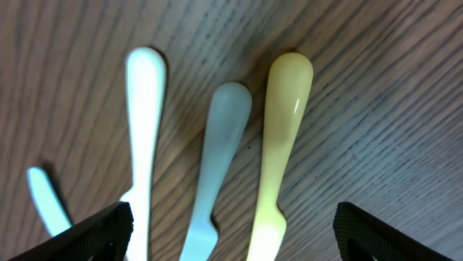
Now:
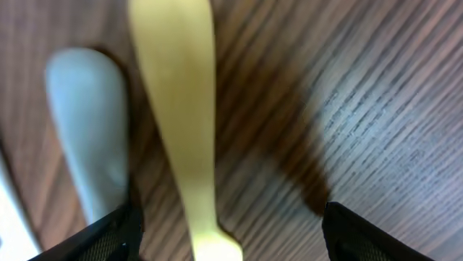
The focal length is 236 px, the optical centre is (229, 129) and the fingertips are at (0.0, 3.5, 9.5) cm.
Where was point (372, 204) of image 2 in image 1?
[381, 207]
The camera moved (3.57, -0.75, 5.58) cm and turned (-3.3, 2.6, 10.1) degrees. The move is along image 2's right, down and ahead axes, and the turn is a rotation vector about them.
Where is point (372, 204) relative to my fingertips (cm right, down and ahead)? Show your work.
Match in image 1: (381, 207)
Lens distortion: small
Corrected for the turn = (381, 207) rotated by (3.3, -2.6, -10.1) degrees = (374, 165)
Shift in y = 165 - 204 = -39 px
Pixels from centre = 165 - 129 = 36 px
Depth = (focal length * move down - pixels from centre * move ahead) / shift = (236 * (-0.75) - 36 * 5.58) / (-39) = (-177 - 200.88) / (-39) = -377.88 / (-39) = 9.7 cm
Right of the camera = (x - centre x) * depth / focal length = (372 - 229) * 9.7 / 236 = 5.9 cm
Down from the camera = (y - centre y) * depth / focal length = (204 - 129) * 9.7 / 236 = 3.1 cm
Offset = (right, down, depth) - fingertips = (5.9, 3.1, 9.7) - (0.0, 3.5, 9.5) = (5.9, -0.4, 0.2) cm
Between the fingers? no
